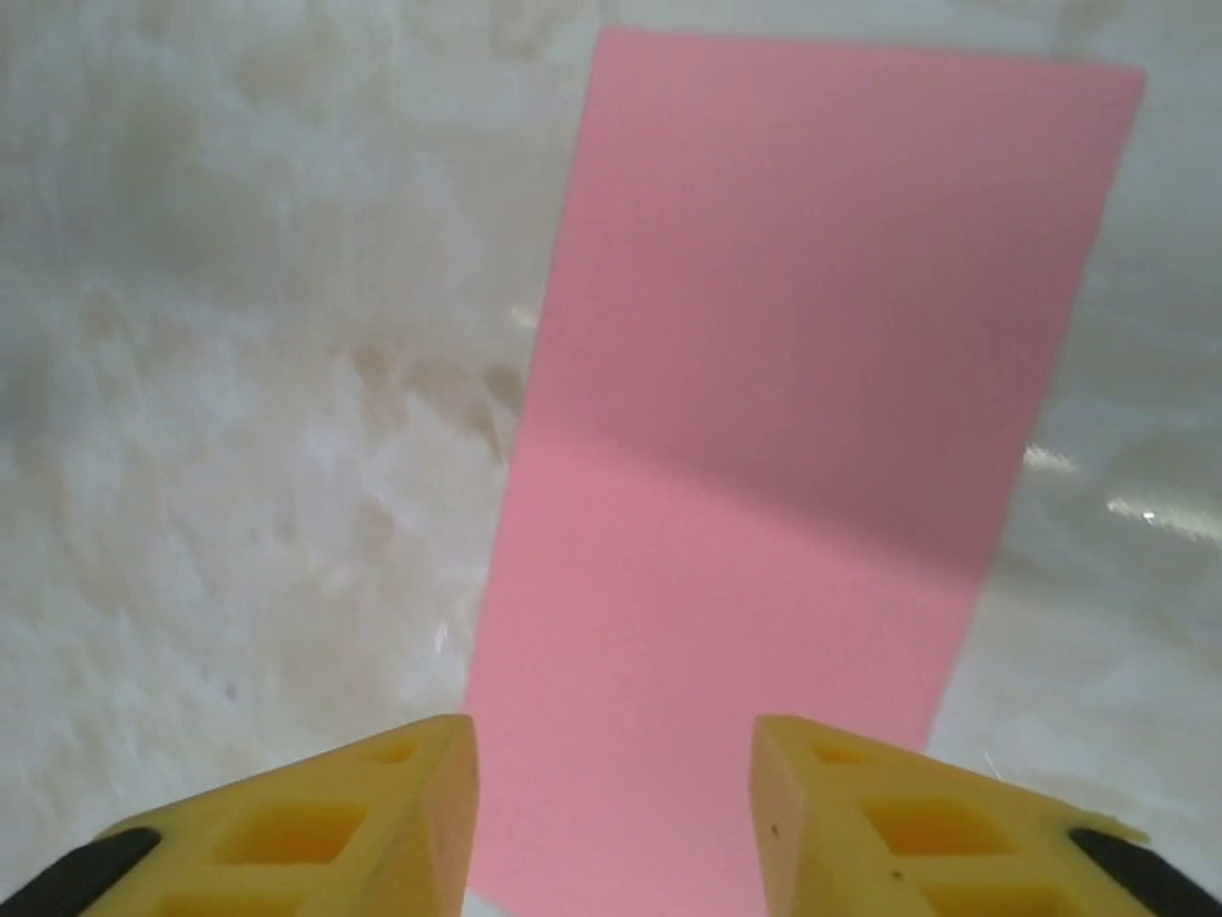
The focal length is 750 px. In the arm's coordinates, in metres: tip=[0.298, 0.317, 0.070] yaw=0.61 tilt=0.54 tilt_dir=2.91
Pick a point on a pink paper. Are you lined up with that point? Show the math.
Pink paper: pixel (825, 243)
Where the gripper would land: (724, 630)
Error right in the image ≈ 0.018 m
Error up in the image ≈ 0.073 m
Image right, in the arm's axes = (cos(yaw), sin(yaw)) = (cos(0.61), sin(0.61)) = (0.820, 0.573)
Image up, in the arm's axes = (-sin(yaw), cos(yaw)) = (-0.573, 0.820)
Move = error right × image right + error up × image up = 0.018 × (0.820, 0.573) + 0.073 × (-0.573, 0.820) = (-0.027, 0.070) m
Goal = tip + move = (0.298, 0.317) + (-0.027, 0.070) = (0.271, 0.387) m
Length of the move = √((-0.027)² + 0.070²) = 0.075 m
Lined up (within 0.02 m)? 0.075 ≥ 0.02, so no
